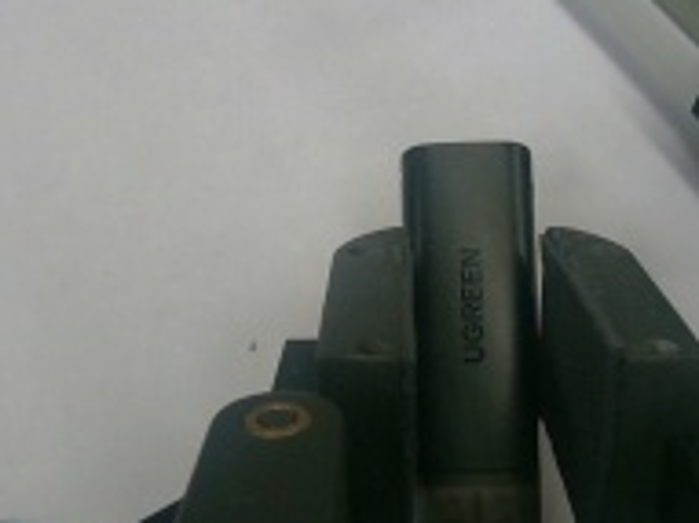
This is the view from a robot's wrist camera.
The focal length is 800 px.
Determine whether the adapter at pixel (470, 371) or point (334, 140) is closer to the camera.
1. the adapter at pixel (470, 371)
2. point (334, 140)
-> 1.
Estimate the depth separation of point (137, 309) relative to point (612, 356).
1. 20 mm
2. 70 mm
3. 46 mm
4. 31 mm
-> 2.
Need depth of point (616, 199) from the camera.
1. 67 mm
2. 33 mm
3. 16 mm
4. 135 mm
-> 4.
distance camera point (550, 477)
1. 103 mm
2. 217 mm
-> 1.
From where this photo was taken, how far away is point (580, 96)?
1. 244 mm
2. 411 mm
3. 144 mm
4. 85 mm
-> 3.
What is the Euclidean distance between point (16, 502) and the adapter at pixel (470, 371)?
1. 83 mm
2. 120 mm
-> 1.
